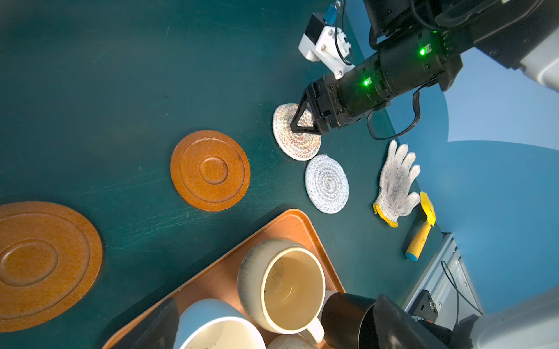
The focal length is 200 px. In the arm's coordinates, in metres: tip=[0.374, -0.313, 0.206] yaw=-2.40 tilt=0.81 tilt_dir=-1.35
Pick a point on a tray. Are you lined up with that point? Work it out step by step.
Tray: at (214, 282)
Going straight down, the gripper lands at: (207, 260)
Gap right in the image ≈ 0.010 m
Gap up in the image ≈ -0.026 m
Image right, in the arm's axes = (cos(yaw), sin(yaw)) = (cos(-2.40), sin(-2.40)) = (-0.737, -0.675)
Image up, in the arm's axes = (-sin(yaw), cos(yaw)) = (0.675, -0.737)
Move = gap right * image right + gap up * image up = 0.010 * (-0.737, -0.675) + (-0.026) * (0.675, -0.737) = (-0.025, 0.012) m
Target = tip + move = (0.374, -0.313) + (-0.025, 0.012) = (0.349, -0.301) m
Length of the move = sqrt((-0.025)^2 + 0.012^2) = 0.028 m
Lined up (within 0.02 m)? 0.028 >= 0.02, so no
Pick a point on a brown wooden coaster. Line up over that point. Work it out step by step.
Brown wooden coaster: at (51, 247)
Going straight down, the gripper lands at: (207, 260)
Gap right in the image ≈ -0.150 m
Gap up in the image ≈ 0.022 m
Image right, in the arm's axes = (cos(yaw), sin(yaw)) = (cos(-2.40), sin(-2.40)) = (-0.737, -0.675)
Image up, in the arm's axes = (-sin(yaw), cos(yaw)) = (0.675, -0.737)
Move = gap right * image right + gap up * image up = -0.150 * (-0.737, -0.675) + 0.022 * (0.675, -0.737) = (0.125, 0.085) m
Target = tip + move = (0.374, -0.313) + (0.125, 0.085) = (0.499, -0.228) m
Length of the move = sqrt(0.125^2 + 0.085^2) = 0.151 m
Lined up before moving (within 0.02 m)? 0.151 >= 0.02, so no
